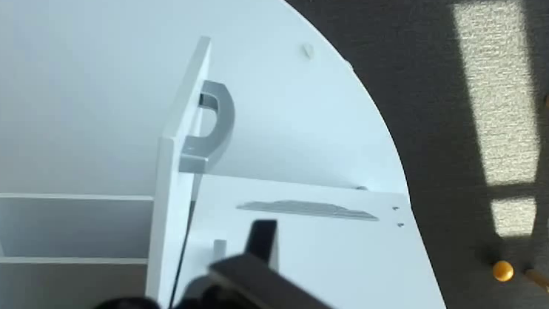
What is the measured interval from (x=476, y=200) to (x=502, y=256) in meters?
0.28

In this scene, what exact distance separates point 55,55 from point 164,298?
40.3 centimetres

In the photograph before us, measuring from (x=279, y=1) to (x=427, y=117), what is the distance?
102.0cm

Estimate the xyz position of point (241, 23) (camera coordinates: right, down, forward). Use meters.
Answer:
(-0.037, -0.151, 0.634)

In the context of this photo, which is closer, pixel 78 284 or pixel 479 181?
pixel 78 284

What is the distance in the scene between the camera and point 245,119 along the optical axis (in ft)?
2.27

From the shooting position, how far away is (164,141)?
0.30 m

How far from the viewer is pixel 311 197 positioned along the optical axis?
2.270 feet

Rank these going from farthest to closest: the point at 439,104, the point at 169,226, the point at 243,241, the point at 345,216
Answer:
the point at 439,104, the point at 345,216, the point at 243,241, the point at 169,226

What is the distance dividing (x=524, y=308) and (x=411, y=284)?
166.8 centimetres

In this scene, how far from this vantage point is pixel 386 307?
0.53 m

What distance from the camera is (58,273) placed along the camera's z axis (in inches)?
22.94

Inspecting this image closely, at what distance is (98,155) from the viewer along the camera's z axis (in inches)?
28.64

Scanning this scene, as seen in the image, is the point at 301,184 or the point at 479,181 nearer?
the point at 301,184

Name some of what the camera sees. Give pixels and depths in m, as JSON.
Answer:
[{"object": "round white table", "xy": [33, 44], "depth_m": 0.658}]

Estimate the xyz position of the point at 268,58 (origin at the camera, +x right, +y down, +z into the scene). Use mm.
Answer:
(-6, -115, 653)

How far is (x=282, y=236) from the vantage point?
0.62 metres

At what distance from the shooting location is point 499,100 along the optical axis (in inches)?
59.81
